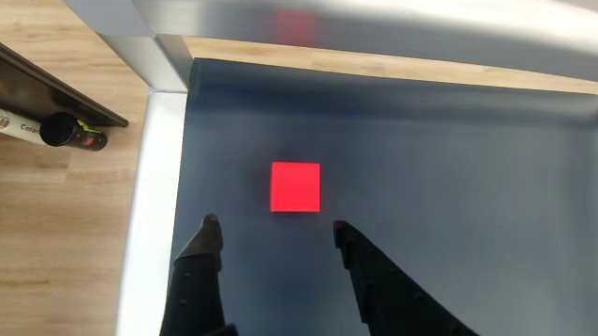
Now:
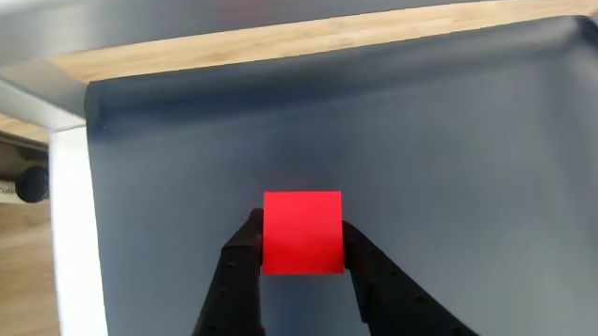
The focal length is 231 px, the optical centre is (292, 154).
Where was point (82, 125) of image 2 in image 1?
[184, 92]
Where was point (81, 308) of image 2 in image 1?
[153, 240]
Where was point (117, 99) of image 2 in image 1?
[215, 77]
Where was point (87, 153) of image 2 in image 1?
[182, 116]
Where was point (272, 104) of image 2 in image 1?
[337, 111]
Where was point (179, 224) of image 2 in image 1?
[245, 191]
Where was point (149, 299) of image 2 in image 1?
hidden
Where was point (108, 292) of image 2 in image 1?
[178, 232]
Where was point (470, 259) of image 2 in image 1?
[473, 280]
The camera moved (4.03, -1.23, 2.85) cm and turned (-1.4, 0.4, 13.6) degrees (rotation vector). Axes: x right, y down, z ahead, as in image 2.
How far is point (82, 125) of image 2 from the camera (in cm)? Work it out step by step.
Match in image 1: (184, 92)
Lens distortion: small
Without the rotation = (184, 92) rotated by (1.4, -0.4, -13.6) degrees = (169, 113)
Shift in x = 169 - 82 = 87 px
Pixels from centre = 169 - 292 = -123 px
Depth = (focal length * move right - pixels from centre * move ahead) / shift = (231 * 4.03 - (-123) * 2.85) / 87 = (930.93 - (-350.55)) / 87 = 1281.48 / 87 = 14.7 cm
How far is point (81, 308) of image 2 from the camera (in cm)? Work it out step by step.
Match in image 1: (153, 240)
Lens distortion: small
Without the rotation = (153, 240) rotated by (1.4, -0.4, -13.6) degrees = (176, 264)
Shift in x = 176 - 81 = 95 px
Pixels from centre = 176 - 292 = -116 px
Depth = (focal length * move right - pixels from centre * move ahead) / shift = (231 * 4.03 - (-116) * 2.85) / 95 = (930.93 - (-330.6)) / 95 = 1261.53 / 95 = 13.3 cm
